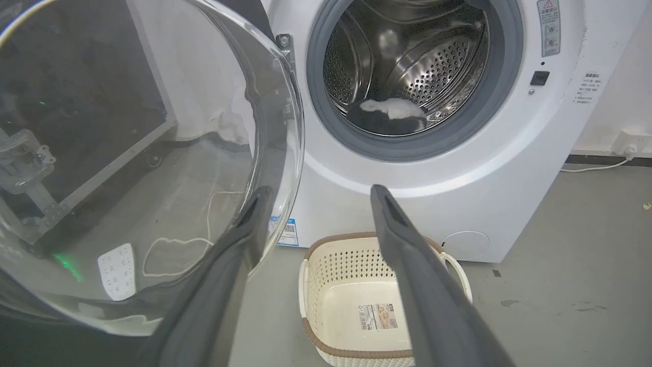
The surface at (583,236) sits 70.4 centimeters from the camera.
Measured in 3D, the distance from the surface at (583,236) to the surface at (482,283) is 39.9 centimeters.
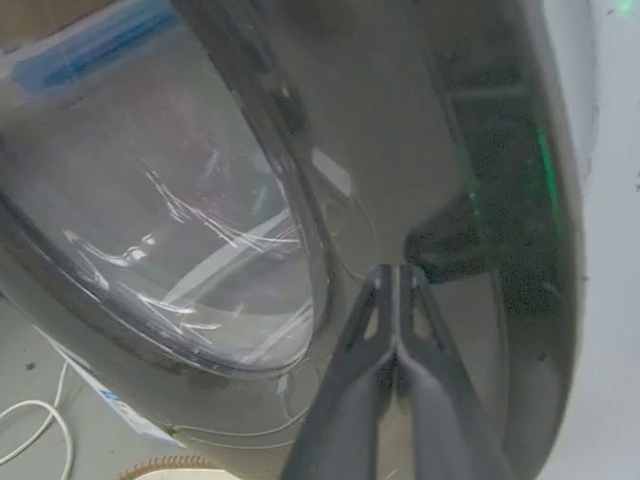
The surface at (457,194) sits 11.3 centimeters from the camera.
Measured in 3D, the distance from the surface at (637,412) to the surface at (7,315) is 123.7 centimeters.
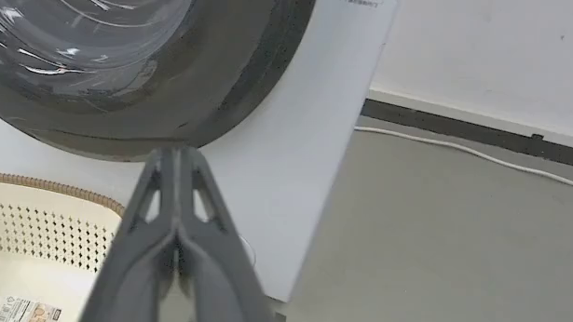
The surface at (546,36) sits 91.1 centimeters from the camera.
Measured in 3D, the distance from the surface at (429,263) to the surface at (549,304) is 16.9 centimeters.
